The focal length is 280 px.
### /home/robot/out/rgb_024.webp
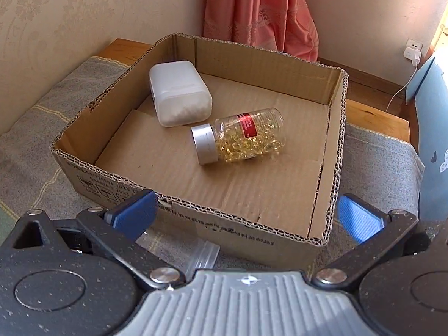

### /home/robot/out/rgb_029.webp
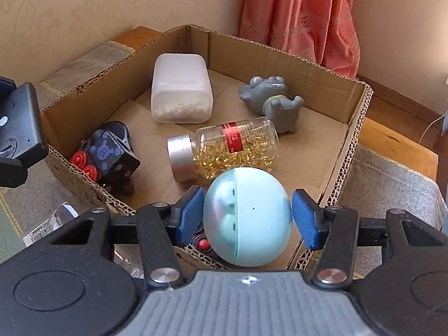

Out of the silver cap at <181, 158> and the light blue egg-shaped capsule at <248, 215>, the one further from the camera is the silver cap.
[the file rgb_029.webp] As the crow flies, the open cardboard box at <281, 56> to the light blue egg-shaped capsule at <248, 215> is 0.238 m.
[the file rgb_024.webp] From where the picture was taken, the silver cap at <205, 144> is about 0.261 m away.
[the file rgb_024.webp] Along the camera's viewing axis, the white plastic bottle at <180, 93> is 0.305 m out.
